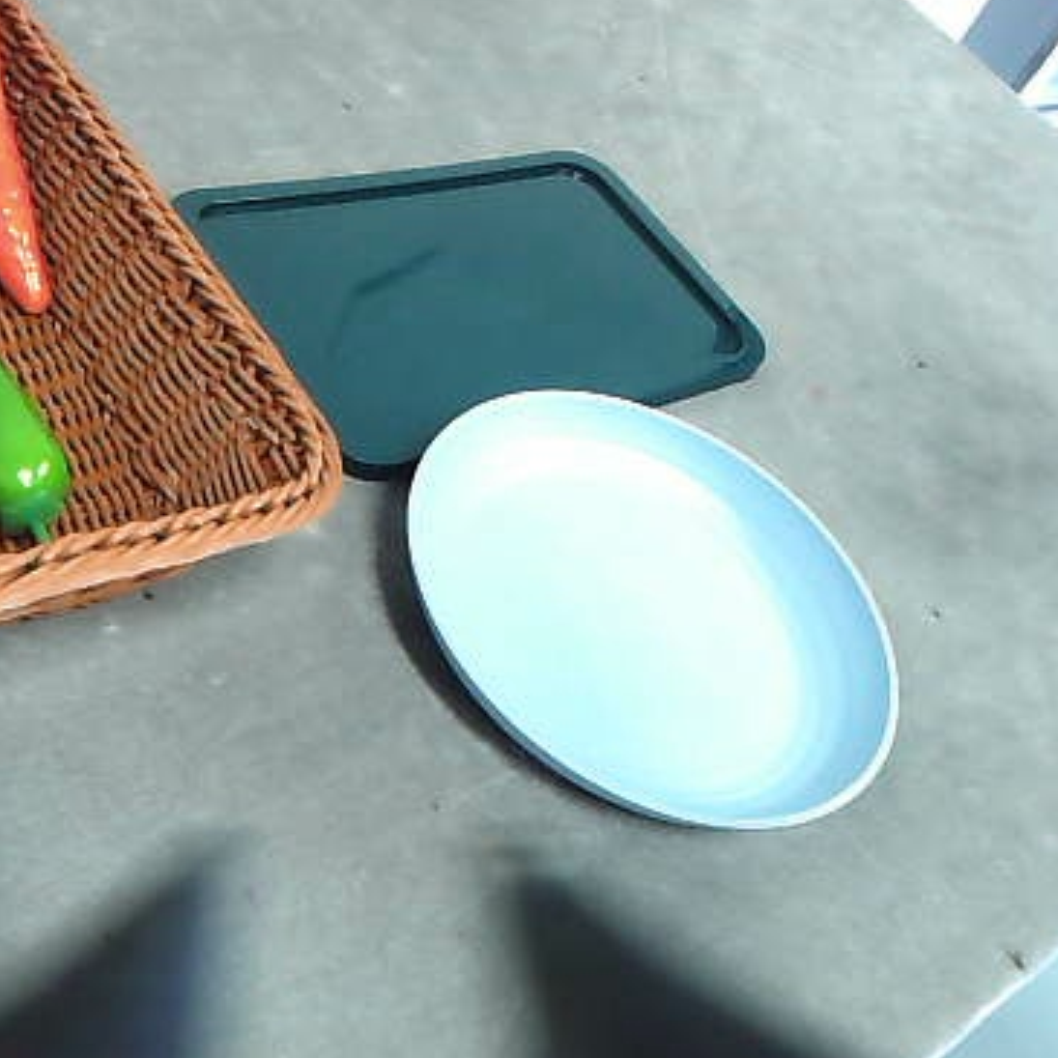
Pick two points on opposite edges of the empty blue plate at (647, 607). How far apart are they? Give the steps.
Physical span ≈ 19.9 cm
Edge pixels: (428, 452), (873, 775)
Span in pixels = √((873 − 428)² + (775 − 452)²) = 550 px
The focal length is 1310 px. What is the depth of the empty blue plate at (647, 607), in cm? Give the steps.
Distance from the camera = focal length × physical span / span in pixels = 1310 × 19.9 / 550 = 47.4 cm
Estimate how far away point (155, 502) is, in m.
0.45
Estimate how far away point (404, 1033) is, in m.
0.38
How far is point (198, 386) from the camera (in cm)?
44.2
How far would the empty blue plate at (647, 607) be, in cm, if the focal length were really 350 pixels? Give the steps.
Distance from the camera = focal length × physical span / span in pixels = 350 × 19.9 / 550 = 12.7 cm
